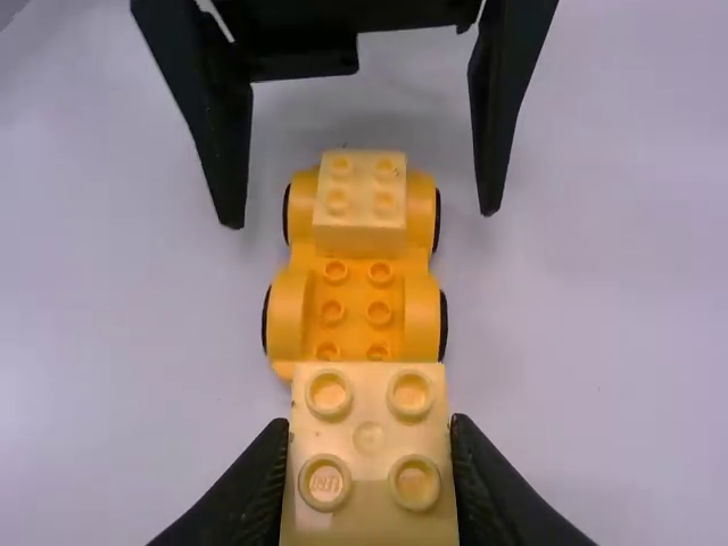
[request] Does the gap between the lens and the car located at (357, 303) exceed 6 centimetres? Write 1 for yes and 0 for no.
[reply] 1
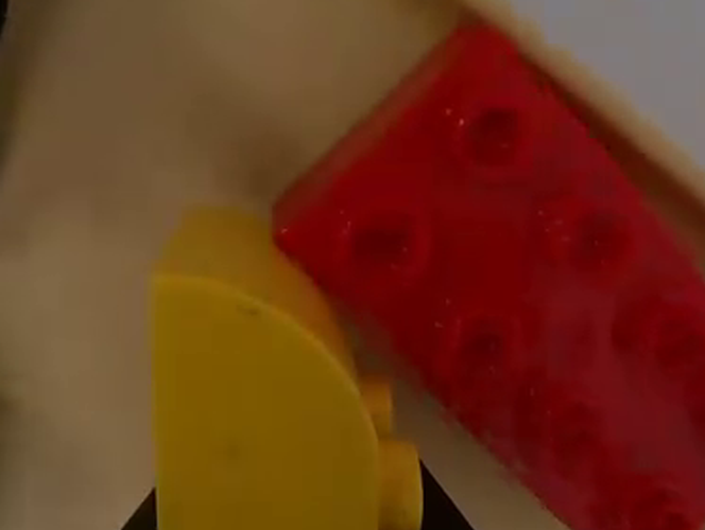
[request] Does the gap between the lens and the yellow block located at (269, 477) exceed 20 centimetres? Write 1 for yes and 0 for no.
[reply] 0
